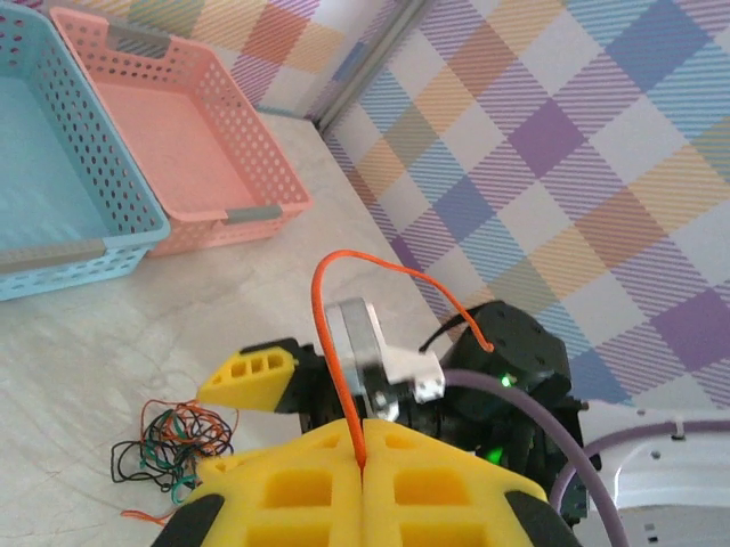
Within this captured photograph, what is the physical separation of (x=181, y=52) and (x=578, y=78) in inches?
22.36

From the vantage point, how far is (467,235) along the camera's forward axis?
0.80m

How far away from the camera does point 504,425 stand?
0.31 m

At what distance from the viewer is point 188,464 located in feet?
1.24

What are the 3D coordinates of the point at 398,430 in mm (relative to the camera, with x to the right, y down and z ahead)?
(8, 29, 84)

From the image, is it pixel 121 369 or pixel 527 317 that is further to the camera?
pixel 121 369

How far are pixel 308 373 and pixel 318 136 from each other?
663 millimetres

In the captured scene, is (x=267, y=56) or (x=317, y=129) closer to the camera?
(x=267, y=56)

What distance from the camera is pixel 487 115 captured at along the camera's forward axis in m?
0.74

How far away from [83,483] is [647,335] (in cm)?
70.2

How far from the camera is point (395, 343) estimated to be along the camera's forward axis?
2.142 feet

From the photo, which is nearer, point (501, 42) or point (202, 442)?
point (202, 442)

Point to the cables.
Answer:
(172, 440)

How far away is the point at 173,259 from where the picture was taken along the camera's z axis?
49.2 cm

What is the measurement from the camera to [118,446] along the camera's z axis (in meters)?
0.36

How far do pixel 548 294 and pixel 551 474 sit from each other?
47.0 centimetres

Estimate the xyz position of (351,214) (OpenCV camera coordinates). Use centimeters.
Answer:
(-1.1, -10.5, 77.9)

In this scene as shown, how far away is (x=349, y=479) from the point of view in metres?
0.07
